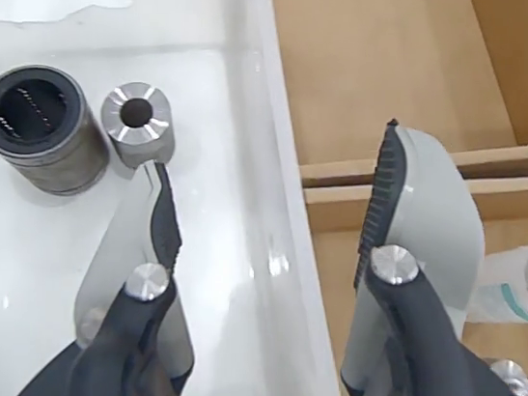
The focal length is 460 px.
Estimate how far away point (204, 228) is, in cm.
29.4
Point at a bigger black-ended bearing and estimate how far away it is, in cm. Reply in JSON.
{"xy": [35, 120], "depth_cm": 26.5}
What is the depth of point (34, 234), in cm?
27.5
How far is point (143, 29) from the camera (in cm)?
30.6
